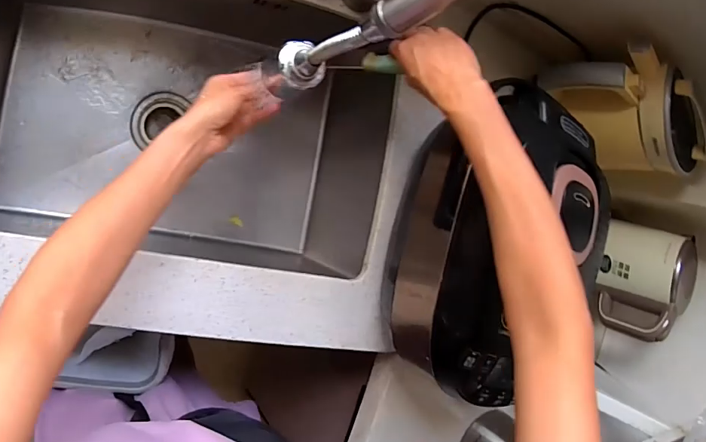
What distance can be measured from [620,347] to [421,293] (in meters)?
0.64

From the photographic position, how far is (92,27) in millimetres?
612

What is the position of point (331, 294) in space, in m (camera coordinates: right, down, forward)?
(-0.028, 0.096, 0.615)

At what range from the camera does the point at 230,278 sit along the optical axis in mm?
542

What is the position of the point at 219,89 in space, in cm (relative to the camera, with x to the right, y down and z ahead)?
(-13.2, -13.9, 45.8)

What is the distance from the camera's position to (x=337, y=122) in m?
0.84

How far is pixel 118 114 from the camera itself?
654 mm

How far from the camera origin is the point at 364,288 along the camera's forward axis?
64.0 cm

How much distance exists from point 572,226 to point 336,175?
18.37 inches

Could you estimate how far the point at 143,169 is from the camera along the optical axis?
36.9cm

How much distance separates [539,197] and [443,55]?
0.566 feet

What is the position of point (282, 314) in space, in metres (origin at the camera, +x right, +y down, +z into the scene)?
(-0.090, 0.120, 0.585)

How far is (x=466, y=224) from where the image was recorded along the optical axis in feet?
1.59

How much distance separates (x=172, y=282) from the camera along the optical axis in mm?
508

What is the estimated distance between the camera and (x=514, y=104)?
51.1cm
